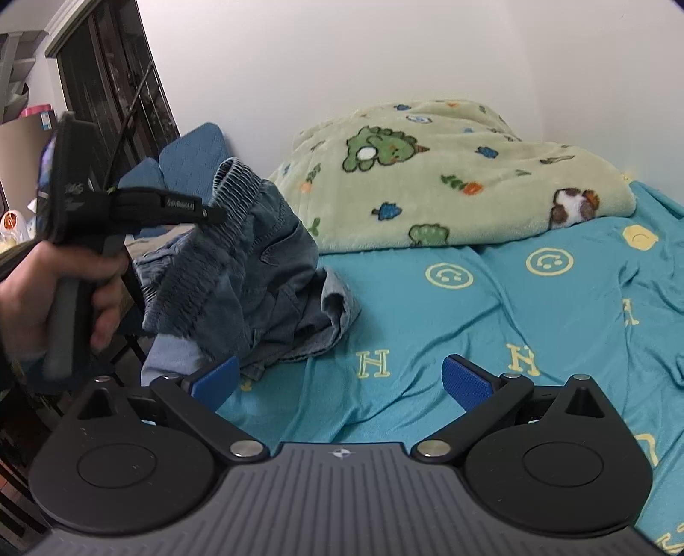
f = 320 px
[request] Am I right that the surface at (163, 439) is closer to the camera than the surface at (153, 53), or not? Answer in JSON.
[reply] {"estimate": true}
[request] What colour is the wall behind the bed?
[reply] White
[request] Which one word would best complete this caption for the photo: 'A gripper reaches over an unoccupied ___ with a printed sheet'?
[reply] Bed
[request] Where along the depth axis is the surface at (355, 439), counting from the camera in centimetres? Round it. Answer in JSON.
[reply] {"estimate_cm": 25}
[request] Taking the pale green cartoon-print fleece blanket at pixel (436, 184) as the closer one, how much farther is the surface at (126, 372) in centimetres? Round it. Answer in JSON.
[reply] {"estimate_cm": 74}
[request] depth from camera for the surface at (274, 300)
Answer in centimetres. Round it. Answer in JSON.
[reply] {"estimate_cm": 35}
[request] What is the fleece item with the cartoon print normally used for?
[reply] Keeping warm in bed
